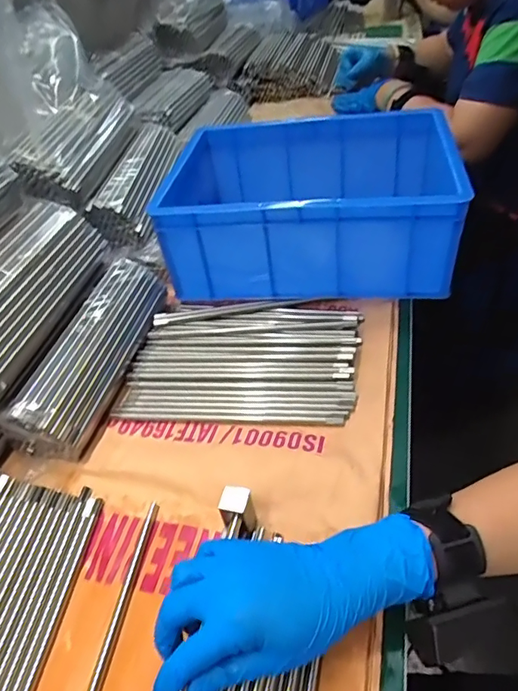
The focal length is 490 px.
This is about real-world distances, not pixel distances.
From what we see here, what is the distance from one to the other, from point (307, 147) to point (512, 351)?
1.04m

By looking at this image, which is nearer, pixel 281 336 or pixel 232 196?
pixel 281 336

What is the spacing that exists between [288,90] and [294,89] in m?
0.01

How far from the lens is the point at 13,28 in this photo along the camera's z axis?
511mm

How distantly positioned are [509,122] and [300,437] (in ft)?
2.44

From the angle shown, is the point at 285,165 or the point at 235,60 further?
the point at 235,60

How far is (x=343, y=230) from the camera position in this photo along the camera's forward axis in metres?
0.52

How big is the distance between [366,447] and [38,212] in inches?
16.54

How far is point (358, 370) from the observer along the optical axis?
1.660 ft

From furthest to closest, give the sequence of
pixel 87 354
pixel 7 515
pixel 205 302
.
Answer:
pixel 205 302, pixel 87 354, pixel 7 515

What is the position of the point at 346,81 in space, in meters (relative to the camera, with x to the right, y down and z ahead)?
(0.196, -0.588, 1.097)

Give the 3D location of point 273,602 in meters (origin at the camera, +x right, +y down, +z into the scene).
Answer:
(0.009, 0.153, 0.293)

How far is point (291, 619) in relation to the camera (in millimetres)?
291

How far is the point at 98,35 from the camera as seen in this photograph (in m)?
0.95

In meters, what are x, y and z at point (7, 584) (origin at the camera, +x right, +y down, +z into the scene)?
(-0.202, 0.191, 0.394)

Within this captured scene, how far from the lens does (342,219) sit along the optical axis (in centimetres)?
51.1

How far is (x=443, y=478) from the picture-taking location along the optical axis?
1.46m

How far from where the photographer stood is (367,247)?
1.759ft

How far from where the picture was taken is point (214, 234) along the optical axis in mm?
543

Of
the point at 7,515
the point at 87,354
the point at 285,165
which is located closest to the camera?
the point at 7,515

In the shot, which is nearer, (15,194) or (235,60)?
(15,194)

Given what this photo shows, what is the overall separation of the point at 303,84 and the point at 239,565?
3.662ft

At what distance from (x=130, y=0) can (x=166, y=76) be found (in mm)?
143
